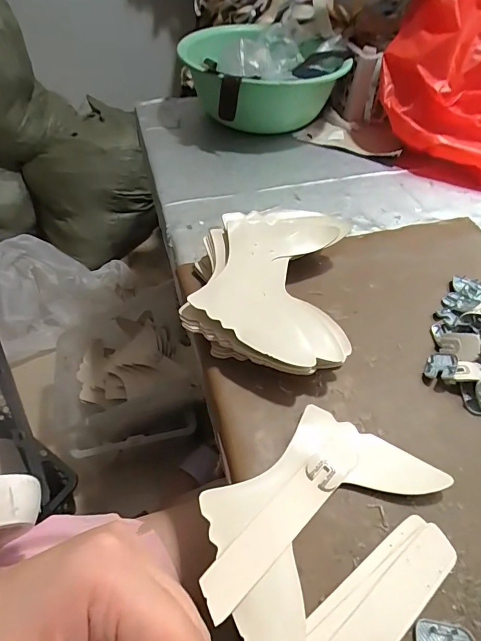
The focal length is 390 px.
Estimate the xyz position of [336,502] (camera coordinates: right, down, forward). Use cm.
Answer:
(8.2, 15.5, 33.2)

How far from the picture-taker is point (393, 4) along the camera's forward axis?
33.93 inches

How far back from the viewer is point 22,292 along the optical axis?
1.201 meters

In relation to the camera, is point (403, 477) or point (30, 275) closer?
point (403, 477)

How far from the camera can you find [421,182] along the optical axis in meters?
0.680

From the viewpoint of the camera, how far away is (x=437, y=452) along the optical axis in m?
0.370

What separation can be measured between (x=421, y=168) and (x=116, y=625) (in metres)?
0.774

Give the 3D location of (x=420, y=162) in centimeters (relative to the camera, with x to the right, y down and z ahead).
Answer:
(32.1, -28.3, 69.3)

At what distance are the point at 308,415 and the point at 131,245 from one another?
1.291 m

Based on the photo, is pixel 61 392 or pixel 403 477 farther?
pixel 61 392

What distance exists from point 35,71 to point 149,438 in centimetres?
152.1

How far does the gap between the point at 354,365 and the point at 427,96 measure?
515 mm

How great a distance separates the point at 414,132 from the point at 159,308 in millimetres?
669

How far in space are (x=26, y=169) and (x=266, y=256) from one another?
126.3 centimetres

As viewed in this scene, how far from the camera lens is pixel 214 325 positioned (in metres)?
0.396

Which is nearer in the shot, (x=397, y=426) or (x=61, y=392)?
(x=397, y=426)

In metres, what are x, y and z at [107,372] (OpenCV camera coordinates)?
(-0.330, 0.129, 0.966)

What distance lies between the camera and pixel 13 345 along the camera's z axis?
1196 millimetres

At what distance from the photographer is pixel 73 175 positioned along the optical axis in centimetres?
125.9

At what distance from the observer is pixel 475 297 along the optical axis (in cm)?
48.8

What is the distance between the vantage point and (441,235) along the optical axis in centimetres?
57.6

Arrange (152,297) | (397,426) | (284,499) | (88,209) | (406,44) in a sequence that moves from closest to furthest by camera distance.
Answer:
(284,499)
(397,426)
(406,44)
(152,297)
(88,209)

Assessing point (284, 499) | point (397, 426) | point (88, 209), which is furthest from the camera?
point (88, 209)
